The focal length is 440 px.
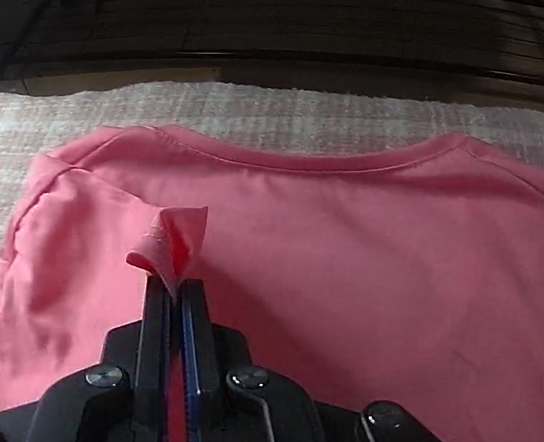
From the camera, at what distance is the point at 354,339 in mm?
163

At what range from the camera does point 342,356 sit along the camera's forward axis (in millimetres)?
161

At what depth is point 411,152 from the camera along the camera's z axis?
0.626ft

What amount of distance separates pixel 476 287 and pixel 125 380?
0.144 m

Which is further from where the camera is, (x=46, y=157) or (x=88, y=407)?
(x=46, y=157)

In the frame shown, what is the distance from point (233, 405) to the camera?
8.1cm

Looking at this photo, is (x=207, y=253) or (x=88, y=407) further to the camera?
(x=207, y=253)

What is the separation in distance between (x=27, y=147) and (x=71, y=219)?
79 mm

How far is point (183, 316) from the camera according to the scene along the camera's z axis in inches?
4.24

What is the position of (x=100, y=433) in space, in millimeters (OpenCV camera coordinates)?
(-27, 38, 67)

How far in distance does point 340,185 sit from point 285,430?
13.8 centimetres

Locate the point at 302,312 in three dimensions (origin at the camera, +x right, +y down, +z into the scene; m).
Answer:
(0.013, 0.035, 0.168)

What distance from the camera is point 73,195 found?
186 mm

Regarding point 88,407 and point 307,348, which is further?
point 307,348

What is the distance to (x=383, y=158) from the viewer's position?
19.3 cm

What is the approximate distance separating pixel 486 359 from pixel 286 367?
0.079 m

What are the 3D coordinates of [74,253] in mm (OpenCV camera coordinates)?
(-84, 15, 177)

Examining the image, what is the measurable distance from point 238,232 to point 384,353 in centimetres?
7.8

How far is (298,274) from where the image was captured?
0.571 ft

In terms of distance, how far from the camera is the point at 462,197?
0.613 ft

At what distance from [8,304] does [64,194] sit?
57 millimetres
